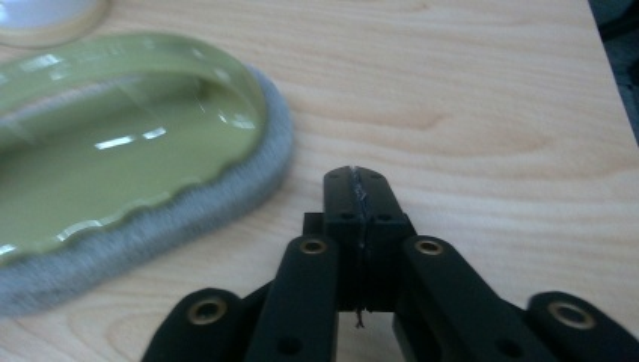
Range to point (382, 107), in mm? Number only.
168

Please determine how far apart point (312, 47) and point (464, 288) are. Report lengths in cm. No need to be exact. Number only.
17

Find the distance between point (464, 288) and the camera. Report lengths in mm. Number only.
59

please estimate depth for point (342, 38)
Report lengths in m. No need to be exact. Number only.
0.20

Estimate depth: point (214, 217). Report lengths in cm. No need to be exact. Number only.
12

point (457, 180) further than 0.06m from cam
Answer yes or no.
yes

